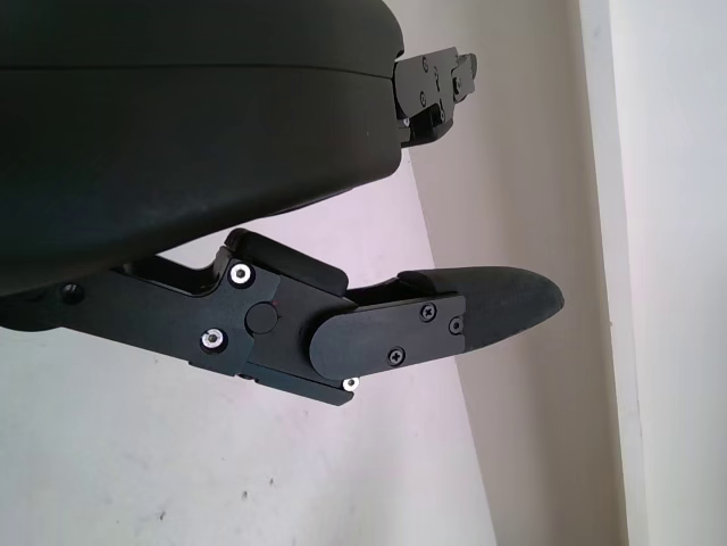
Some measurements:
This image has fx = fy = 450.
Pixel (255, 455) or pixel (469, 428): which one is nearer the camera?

pixel (255, 455)

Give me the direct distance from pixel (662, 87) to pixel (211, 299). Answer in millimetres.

around 524 mm

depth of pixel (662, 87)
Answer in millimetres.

around 441 mm

